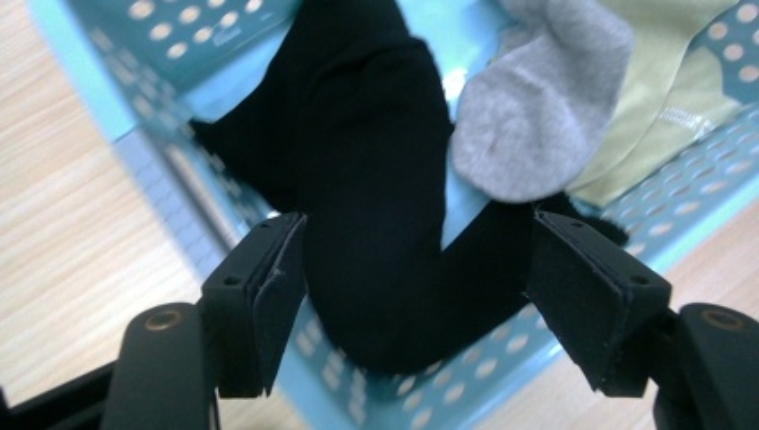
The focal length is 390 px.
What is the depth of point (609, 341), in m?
0.071
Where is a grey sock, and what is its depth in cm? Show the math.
Position in the image: (539, 101)
Edge pixels: (480, 73), (606, 124)
Span in pixels = sqrt((606 - 480)^2 + (124 - 73)^2) = 136 px
True span ≈ 7.0 cm
Distance = focal length * true span / span in pixels = 390 * 7.0 / 136 = 20.1 cm
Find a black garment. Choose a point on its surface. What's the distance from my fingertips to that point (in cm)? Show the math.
Where the fingertips would meet: at (412, 241), depth ≈ 11.4 cm
Black garment: at (333, 138), depth ≈ 20.0 cm
Forward = object depth - fingertip depth = 20.0 - 11.4 = 8.6 cm
Right of the fingertips ≈ -3.3 cm
Down from the fingertips ≈ -4.7 cm
Distance = sqrt(forward^2 + right^2 + down^2) = sqrt(8.6^2 + (-3.3)^2 + (-4.7)^2) = 10.3 cm
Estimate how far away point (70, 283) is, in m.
0.198
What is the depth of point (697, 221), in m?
0.143
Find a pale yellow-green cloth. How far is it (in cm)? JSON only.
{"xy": [699, 108], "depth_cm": 20.5}
